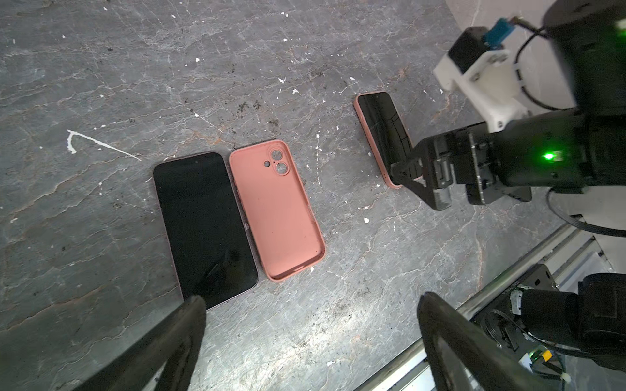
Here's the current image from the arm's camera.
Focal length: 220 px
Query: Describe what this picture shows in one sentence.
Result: Two phones and an empty pink phone case lie on a grey, marble-patterned surface, with a black robot arm reaching in from the right.
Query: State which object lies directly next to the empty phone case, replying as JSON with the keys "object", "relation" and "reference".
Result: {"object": "black phone without a case", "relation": "next to", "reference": "empty pink phone case"}
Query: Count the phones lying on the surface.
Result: Two phones
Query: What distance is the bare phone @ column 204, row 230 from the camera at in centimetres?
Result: 23
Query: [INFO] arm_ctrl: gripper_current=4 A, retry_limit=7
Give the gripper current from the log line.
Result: 4 A
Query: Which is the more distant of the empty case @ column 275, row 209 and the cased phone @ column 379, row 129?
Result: cased phone
